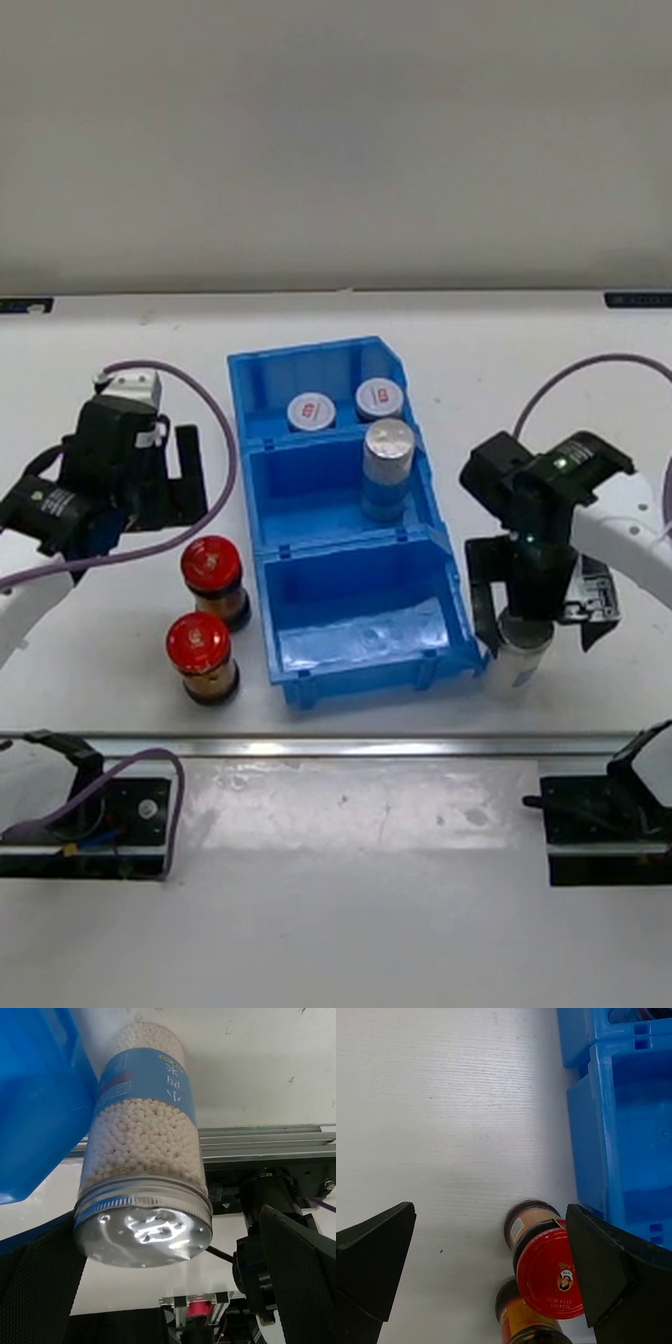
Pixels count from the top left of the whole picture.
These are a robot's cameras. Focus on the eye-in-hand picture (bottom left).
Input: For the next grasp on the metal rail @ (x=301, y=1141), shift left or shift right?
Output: Right.
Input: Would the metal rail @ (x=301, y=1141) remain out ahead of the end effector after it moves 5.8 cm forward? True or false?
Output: True.
